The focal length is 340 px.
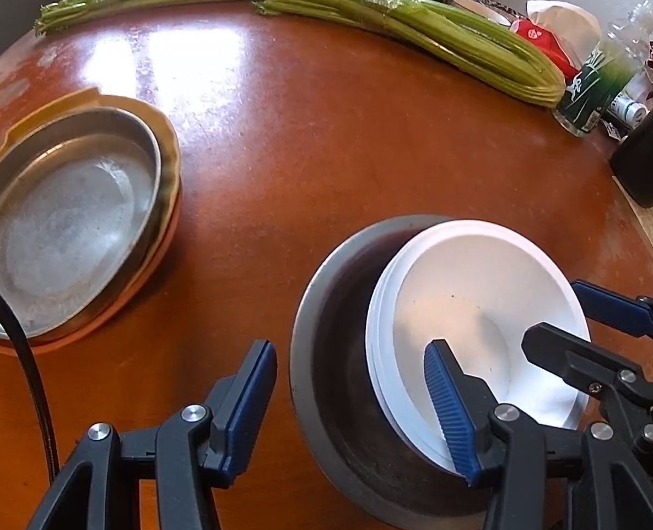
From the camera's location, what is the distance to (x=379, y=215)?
211mm

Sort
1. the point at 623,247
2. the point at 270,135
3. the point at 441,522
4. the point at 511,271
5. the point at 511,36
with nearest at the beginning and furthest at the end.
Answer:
the point at 441,522
the point at 511,271
the point at 270,135
the point at 623,247
the point at 511,36

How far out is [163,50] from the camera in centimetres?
26.7

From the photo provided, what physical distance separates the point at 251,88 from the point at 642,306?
0.314 meters

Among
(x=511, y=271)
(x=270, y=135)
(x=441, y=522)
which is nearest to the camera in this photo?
(x=441, y=522)

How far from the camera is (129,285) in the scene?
131 mm

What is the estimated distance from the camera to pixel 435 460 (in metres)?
0.088

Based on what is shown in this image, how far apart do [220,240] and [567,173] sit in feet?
1.152

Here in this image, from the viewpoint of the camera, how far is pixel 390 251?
0.148 m

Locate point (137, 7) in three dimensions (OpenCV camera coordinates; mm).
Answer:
(-272, -351, 309)

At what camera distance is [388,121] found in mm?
260

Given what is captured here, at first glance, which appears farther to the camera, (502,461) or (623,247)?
(623,247)

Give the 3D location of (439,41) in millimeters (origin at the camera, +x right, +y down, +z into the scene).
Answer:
(127, -262, 315)

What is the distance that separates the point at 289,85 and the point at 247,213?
14.3cm

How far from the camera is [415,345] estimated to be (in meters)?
0.151

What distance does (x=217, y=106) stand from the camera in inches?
9.26

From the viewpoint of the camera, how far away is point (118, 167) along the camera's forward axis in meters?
0.158

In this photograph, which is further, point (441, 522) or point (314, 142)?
point (314, 142)

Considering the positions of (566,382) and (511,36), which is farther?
(511,36)

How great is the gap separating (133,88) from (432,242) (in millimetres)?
280

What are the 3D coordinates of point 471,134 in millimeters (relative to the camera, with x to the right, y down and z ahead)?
(134, -122, 278)

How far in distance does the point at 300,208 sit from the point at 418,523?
17.6 centimetres

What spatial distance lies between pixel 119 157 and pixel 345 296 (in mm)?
147
